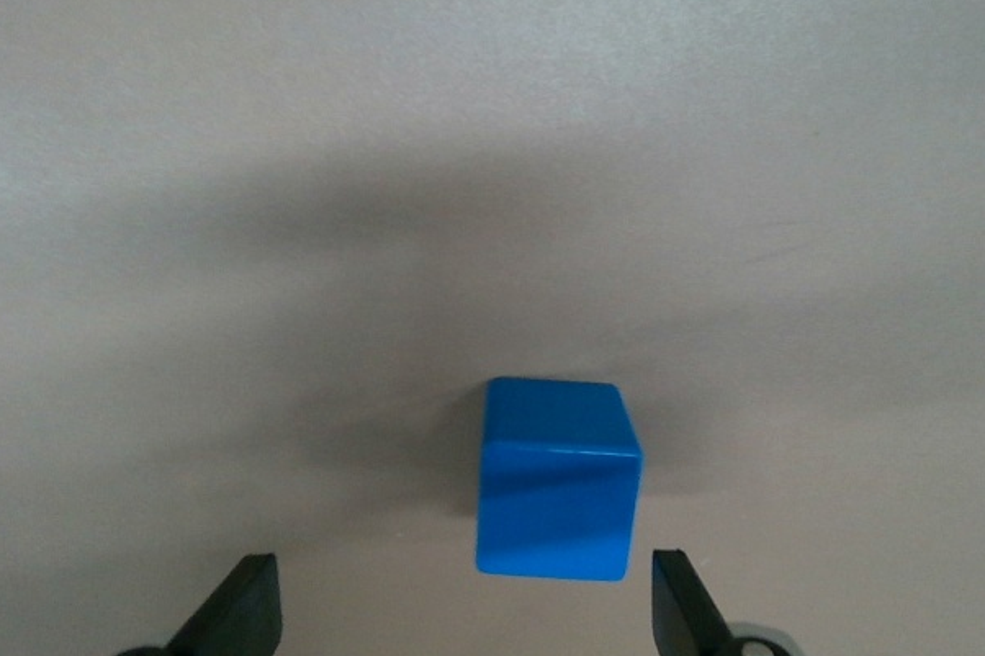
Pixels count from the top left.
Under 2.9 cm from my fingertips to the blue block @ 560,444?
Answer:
Nope.
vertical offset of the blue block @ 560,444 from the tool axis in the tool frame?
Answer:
2.2 cm up.
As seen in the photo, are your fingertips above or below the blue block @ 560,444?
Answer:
Below.
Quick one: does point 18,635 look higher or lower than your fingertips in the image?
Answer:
Lower.
